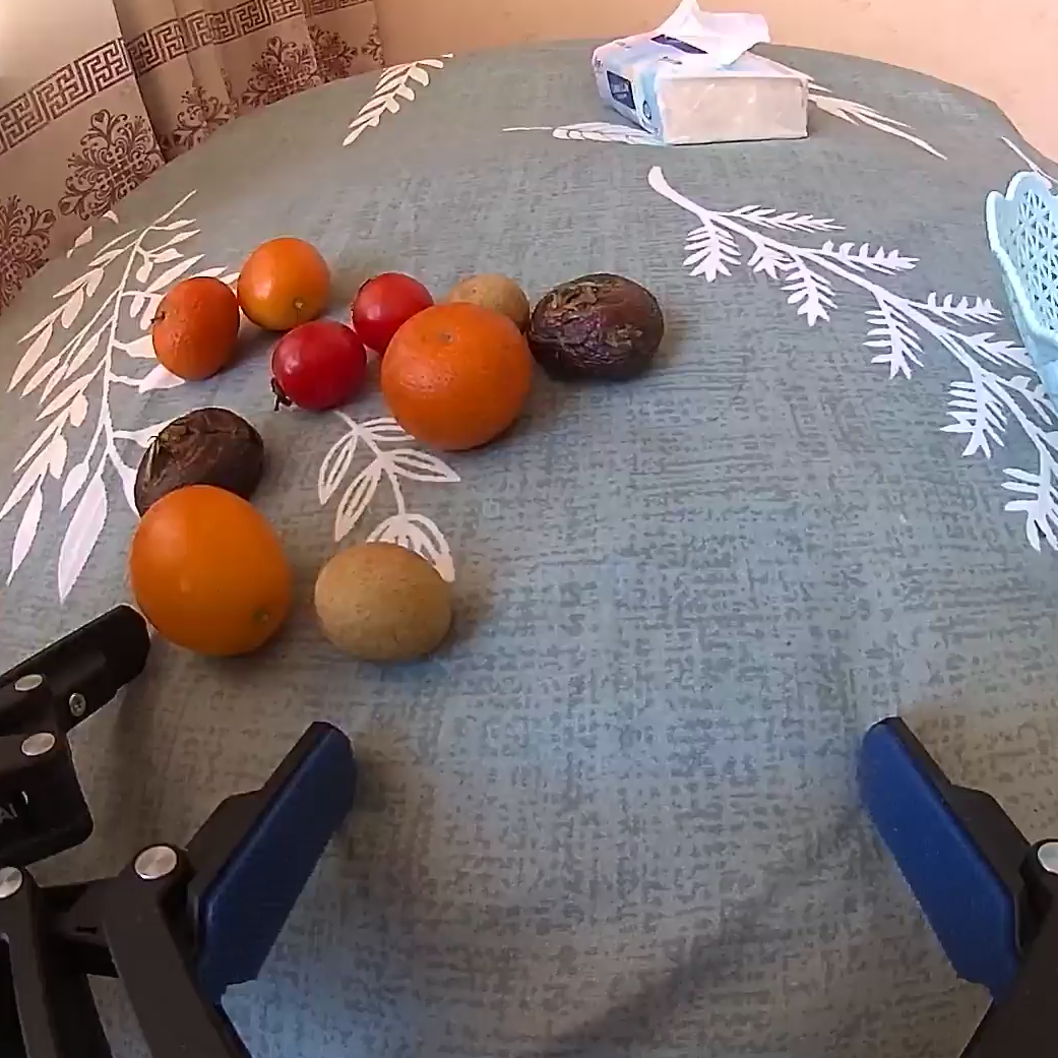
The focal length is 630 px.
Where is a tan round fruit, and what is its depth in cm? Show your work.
Position in the image: (383, 600)
Edge pixels: (383, 542), (383, 661)
Size in the image = 661 - 542 = 119 px
True size ~ 2.3 cm
Distance = focal length * true size / size in the image = 630 * 2.3 / 119 = 12.2 cm
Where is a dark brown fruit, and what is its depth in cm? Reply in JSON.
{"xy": [199, 468], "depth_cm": 14.2}
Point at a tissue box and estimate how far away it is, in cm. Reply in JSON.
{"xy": [702, 96], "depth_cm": 26.2}
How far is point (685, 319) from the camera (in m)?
0.188
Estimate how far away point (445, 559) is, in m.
0.141
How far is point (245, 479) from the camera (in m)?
0.152
